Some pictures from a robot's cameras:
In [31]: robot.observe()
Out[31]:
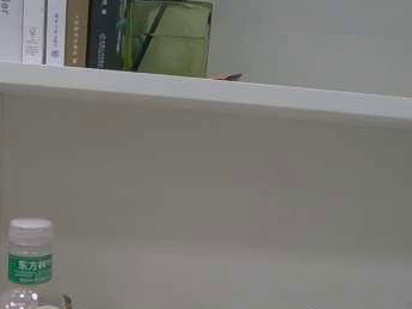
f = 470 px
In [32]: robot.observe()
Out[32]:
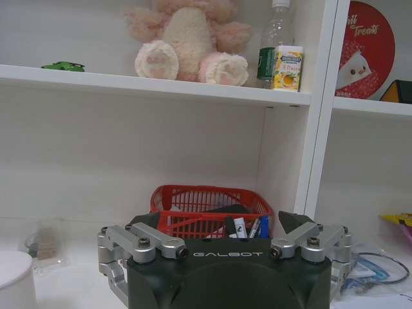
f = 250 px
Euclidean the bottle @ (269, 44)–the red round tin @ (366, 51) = 24.7 cm
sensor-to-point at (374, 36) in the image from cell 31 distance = 67.1 cm
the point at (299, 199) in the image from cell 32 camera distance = 42.9 cm
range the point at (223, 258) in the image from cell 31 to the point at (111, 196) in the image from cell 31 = 18.2 cm
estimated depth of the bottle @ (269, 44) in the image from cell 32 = 47.2 cm
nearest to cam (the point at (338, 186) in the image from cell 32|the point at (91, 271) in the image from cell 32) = the point at (91, 271) in the image from cell 32
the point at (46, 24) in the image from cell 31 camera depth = 44.3 cm
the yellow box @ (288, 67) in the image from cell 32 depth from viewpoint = 43.1 cm
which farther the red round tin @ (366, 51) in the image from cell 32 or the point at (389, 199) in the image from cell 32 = the point at (389, 199) in the image from cell 32
